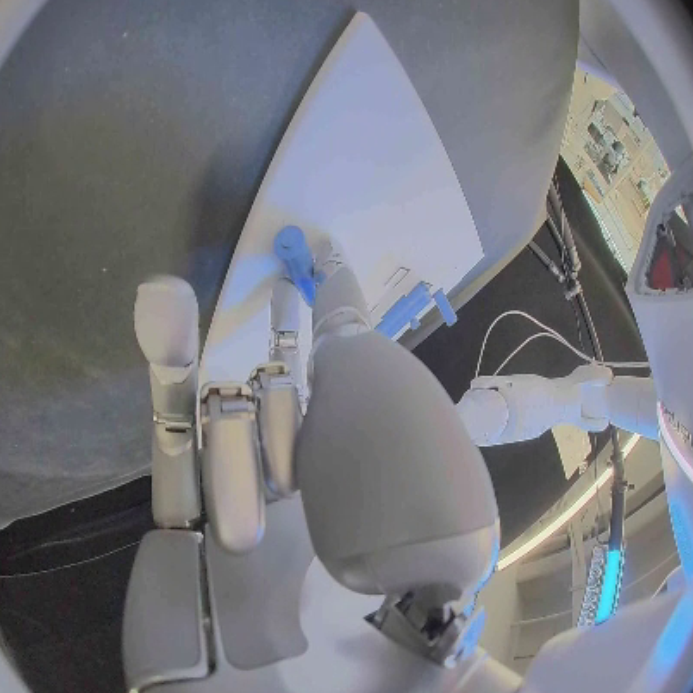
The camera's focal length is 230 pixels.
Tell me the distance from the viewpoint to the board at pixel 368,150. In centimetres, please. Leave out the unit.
8.4
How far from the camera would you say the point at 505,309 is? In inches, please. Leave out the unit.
26.6
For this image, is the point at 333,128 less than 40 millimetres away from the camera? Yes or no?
no
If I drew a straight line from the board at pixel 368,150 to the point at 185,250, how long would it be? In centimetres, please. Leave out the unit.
8.1
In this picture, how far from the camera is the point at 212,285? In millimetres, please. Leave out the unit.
98
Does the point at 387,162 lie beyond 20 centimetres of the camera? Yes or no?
no
